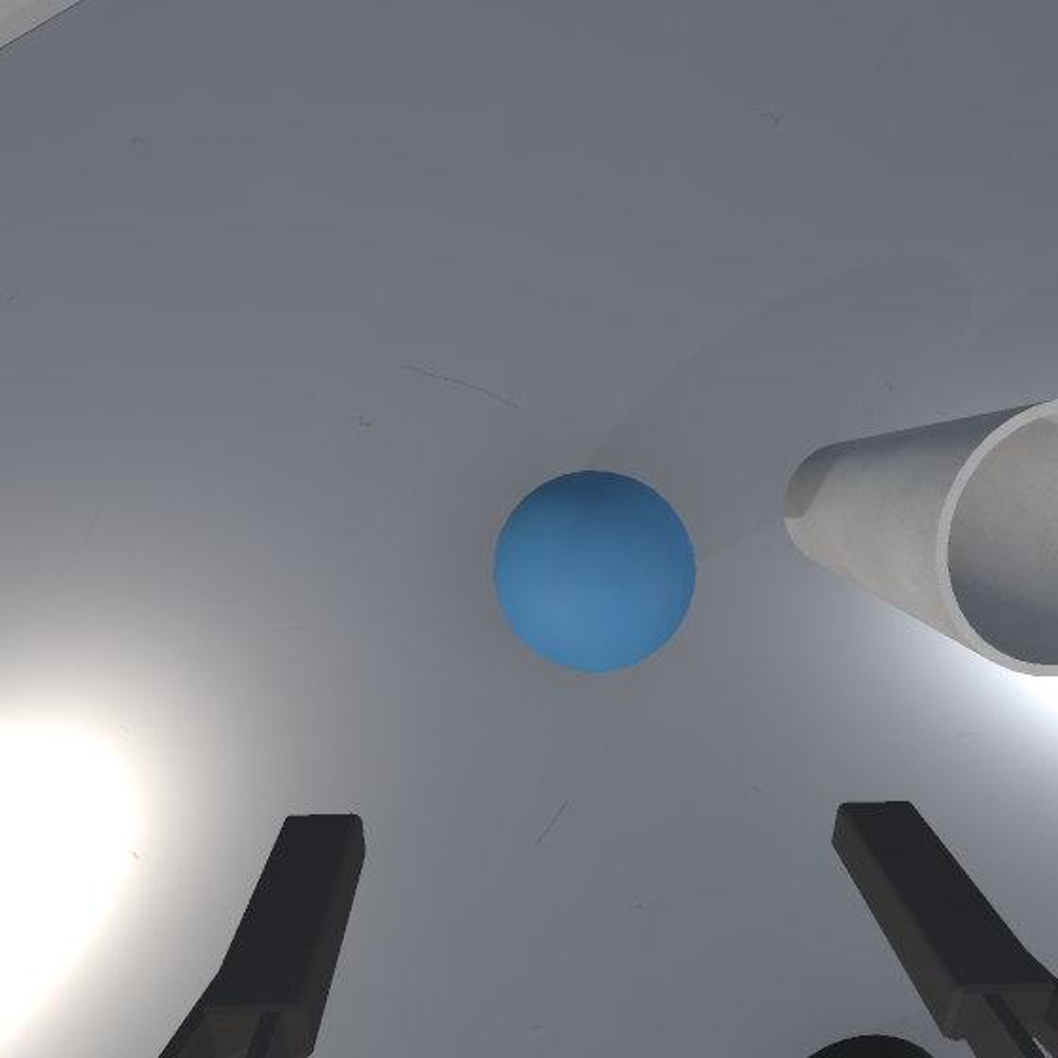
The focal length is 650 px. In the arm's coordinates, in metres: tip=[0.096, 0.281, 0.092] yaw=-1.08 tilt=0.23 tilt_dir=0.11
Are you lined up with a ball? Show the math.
Ball: pixel (594, 571)
Where the gripper would land: (526, 625)
Gap right in the image ≈ 0.017 m
Gap up in the image ≈ 0.018 m
Image right, in the arm's axes = (cos(yaw), sin(yaw)) = (cos(-1.08), sin(-1.08)) = (0.471, -0.882)
Image up, in the arm's axes = (-sin(yaw), cos(yaw)) = (0.882, 0.471)
Move = gap right × image right + gap up × image up = 0.017 × (0.471, -0.882) + 0.018 × (0.882, 0.471) = (0.024, -0.007) m
Target = tip + move = (0.096, 0.281) + (0.024, -0.007) = (0.120, 0.274) m
Distance to move = √(0.024² + (-0.007)²) = 0.025 m
Lined up (within 0.02 m)? 0.025 ≥ 0.02, so no
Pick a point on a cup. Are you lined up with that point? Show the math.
Cup: pixel (905, 516)
Where the gripper would land: (526, 625)
Gap right in the image ≈ 0.096 m
Gap up in the image ≈ 0.033 m
Image right, in the arm's axes = (cos(yaw), sin(yaw)) = (cos(-1.08), sin(-1.08)) = (0.471, -0.882)
Image up, in the arm's axes = (-sin(yaw), cos(yaw)) = (0.882, 0.471)
Move = gap right × image right + gap up × image up = 0.096 × (0.471, -0.882) + 0.033 × (0.882, 0.471) = (0.074, -0.069) m
Target = tip + move = (0.096, 0.281) + (0.074, -0.069) = (0.170, 0.212) m
Distance to move = √(0.074² + (-0.069)²) = 0.101 m
Lined up (within 0.02 m)? 0.101 ≥ 0.02, so no
